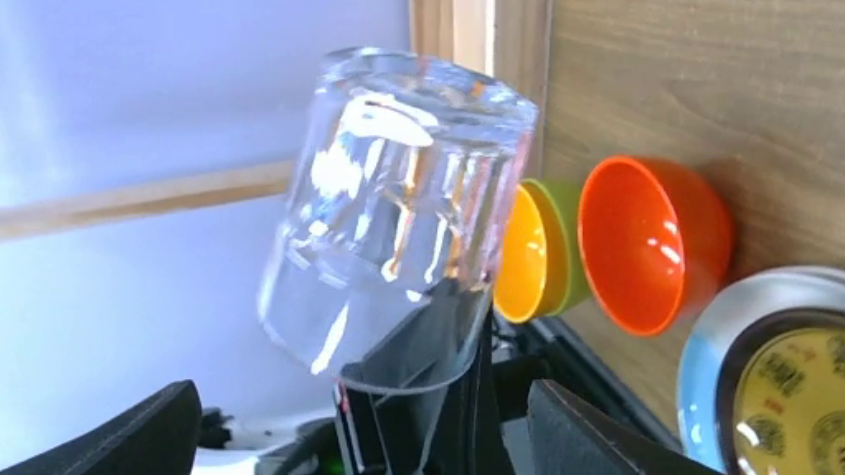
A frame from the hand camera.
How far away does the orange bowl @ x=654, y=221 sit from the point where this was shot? 16.2 inches
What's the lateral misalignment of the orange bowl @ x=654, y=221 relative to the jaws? Right by 7.0 inches
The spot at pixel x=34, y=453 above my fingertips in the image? No
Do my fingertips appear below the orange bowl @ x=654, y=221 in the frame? Yes
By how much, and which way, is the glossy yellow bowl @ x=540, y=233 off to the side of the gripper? Right by 4.6 inches
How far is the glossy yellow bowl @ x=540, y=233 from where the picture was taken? 18.5 inches
